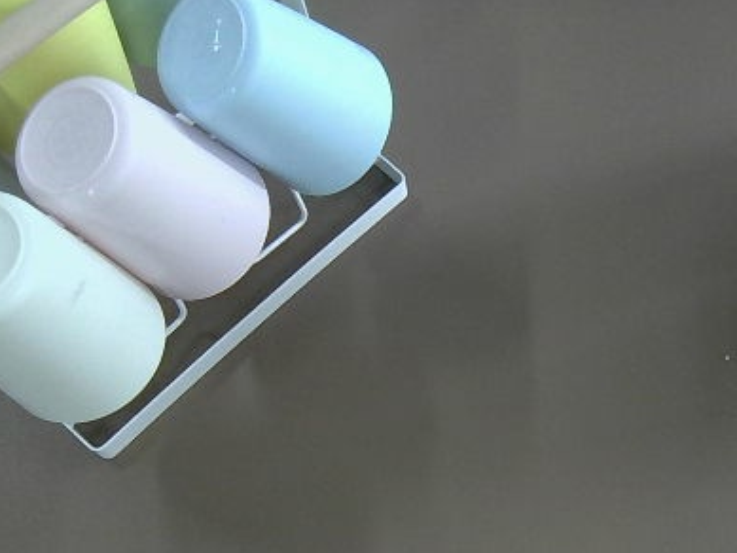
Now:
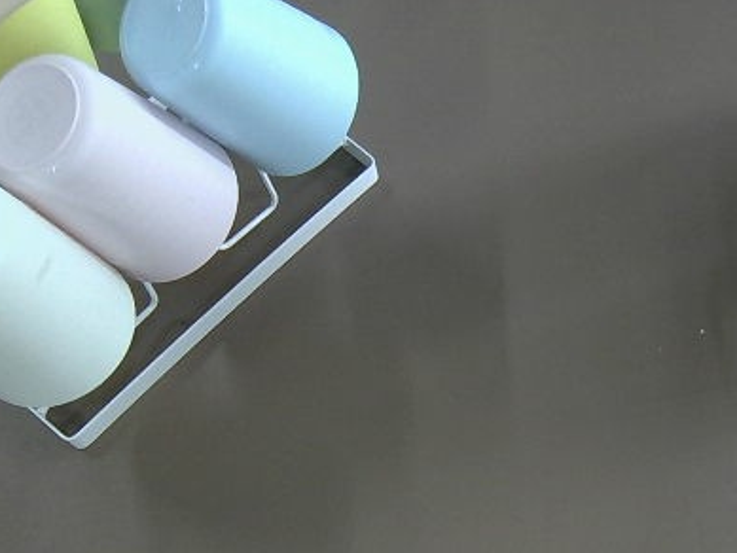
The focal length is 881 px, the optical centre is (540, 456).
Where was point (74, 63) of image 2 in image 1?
[112, 86]
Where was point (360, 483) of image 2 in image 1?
[382, 501]
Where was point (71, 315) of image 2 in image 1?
[103, 335]
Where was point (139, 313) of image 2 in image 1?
[168, 327]
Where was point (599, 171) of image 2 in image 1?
[629, 192]
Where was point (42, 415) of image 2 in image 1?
[72, 428]
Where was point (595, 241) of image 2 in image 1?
[623, 263]
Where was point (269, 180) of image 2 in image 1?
[300, 197]
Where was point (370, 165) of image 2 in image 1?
[400, 181]
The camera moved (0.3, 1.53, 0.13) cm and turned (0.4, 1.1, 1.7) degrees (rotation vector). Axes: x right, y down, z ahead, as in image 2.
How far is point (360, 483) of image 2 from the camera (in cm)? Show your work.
Same point in image 1: (382, 501)
Lens distortion: small
Without the rotation = (382, 501) rotated by (-0.4, -1.1, -1.7) degrees = (366, 512)
Disparity in y = 512 - 483 = 29 px
Pixels from centre = 512 - 456 = 56 px
Depth = (focal length * move down - pixels from centre * move ahead) / disparity = (881 * 1.53 - 56 * 0.13) / 29 = (1347.93 - 7.28) / 29 = 1340.65 / 29 = 46.2 cm
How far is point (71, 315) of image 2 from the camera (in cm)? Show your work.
Same point in image 1: (103, 335)
Lens distortion: small
Without the rotation = (103, 335) rotated by (-0.4, -1.1, -1.7) degrees = (79, 353)
Disparity in y = 353 - 315 = 38 px
Pixels from centre = 353 - 456 = -103 px
Depth = (focal length * move down - pixels from centre * move ahead) / disparity = (881 * 1.53 - (-103) * 0.13) / 38 = (1347.93 - (-13.39)) / 38 = 1361.32 / 38 = 35.8 cm
